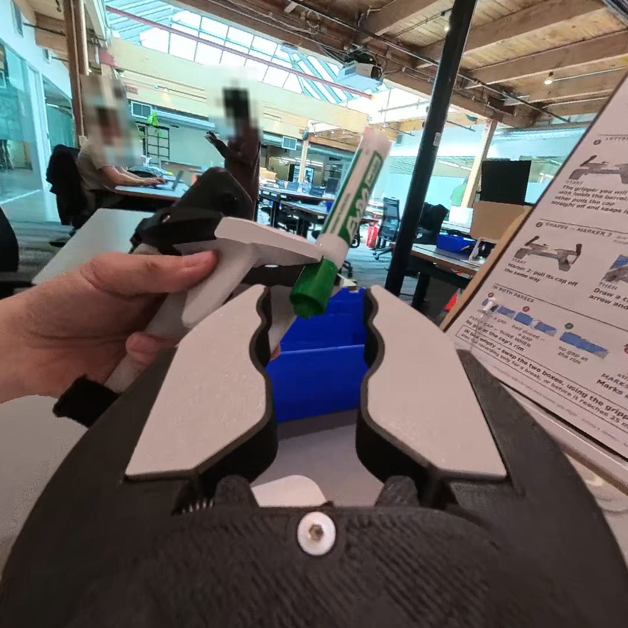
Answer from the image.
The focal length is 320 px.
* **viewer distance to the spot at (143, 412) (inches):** 2.9
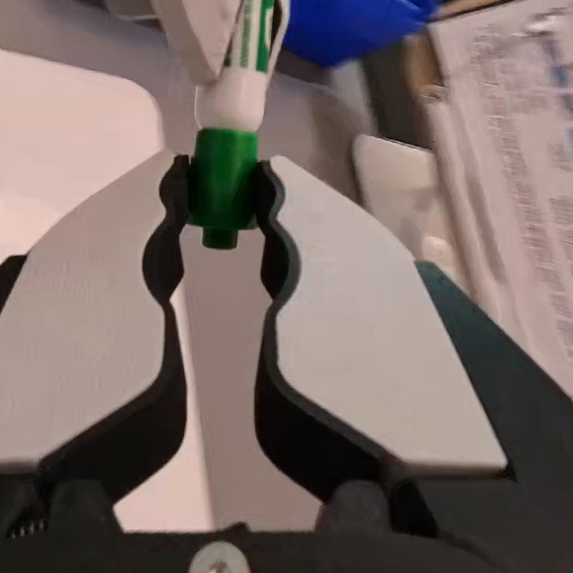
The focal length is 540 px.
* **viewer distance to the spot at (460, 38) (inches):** 15.2
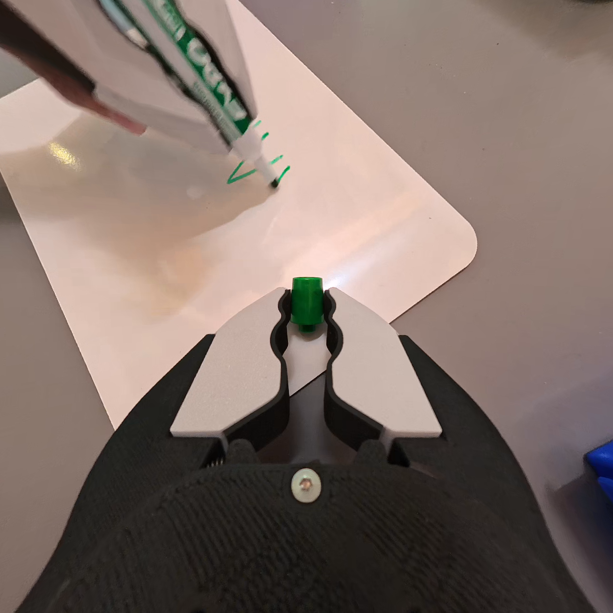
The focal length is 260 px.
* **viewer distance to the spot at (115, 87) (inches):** 3.9
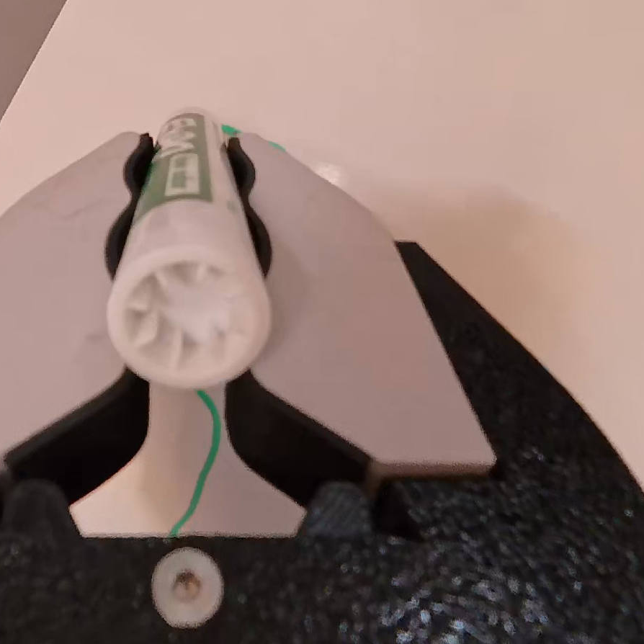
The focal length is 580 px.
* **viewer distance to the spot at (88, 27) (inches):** 6.3
